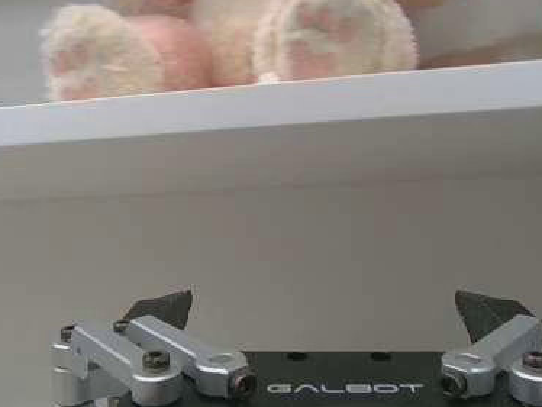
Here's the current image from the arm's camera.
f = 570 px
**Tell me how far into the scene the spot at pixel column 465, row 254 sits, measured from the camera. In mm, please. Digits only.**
431

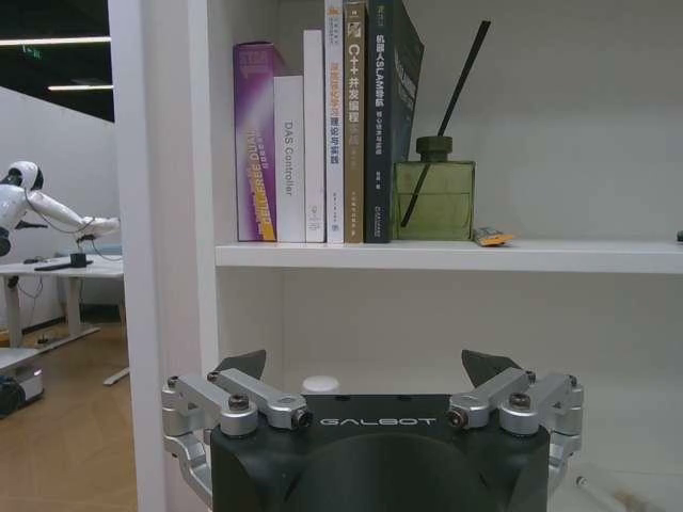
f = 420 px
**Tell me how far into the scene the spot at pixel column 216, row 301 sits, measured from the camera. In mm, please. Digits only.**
397

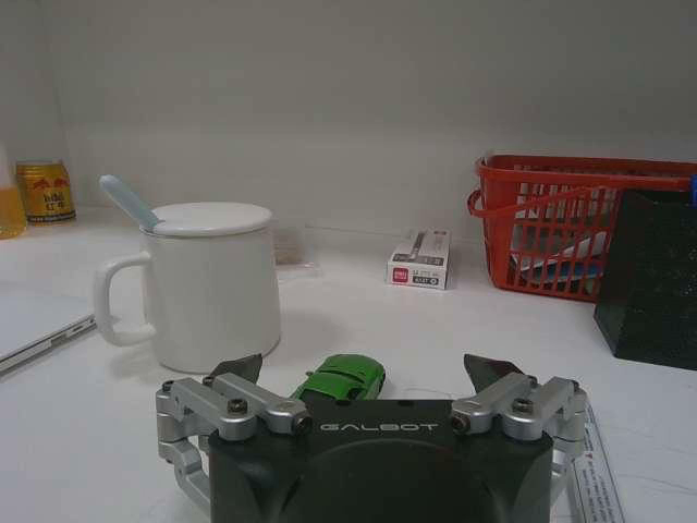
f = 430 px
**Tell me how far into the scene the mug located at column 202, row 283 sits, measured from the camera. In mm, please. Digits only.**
254

